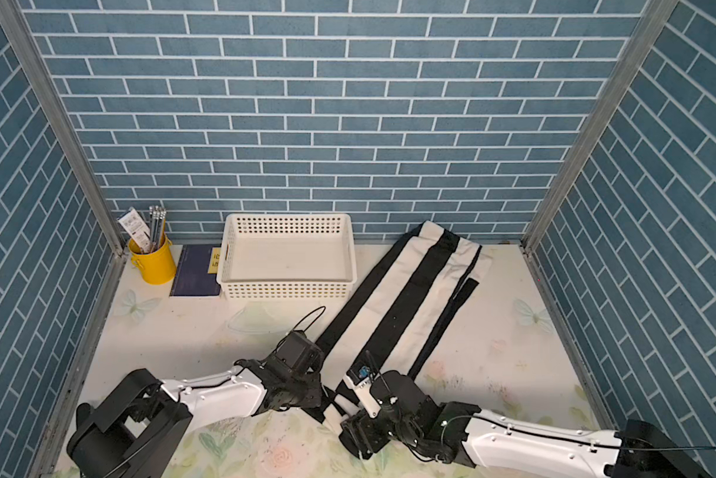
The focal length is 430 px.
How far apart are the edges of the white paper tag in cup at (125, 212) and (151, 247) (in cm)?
10.2
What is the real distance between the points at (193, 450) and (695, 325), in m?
0.938
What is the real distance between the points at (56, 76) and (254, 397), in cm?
79.4
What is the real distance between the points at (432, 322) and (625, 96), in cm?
62.2
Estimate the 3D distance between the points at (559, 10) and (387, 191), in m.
0.498
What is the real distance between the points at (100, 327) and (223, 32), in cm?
72.4
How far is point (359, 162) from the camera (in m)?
1.063
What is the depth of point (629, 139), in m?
0.893
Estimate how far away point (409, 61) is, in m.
0.883
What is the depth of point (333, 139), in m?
1.016
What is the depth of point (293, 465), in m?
0.848
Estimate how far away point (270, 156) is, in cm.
105.3
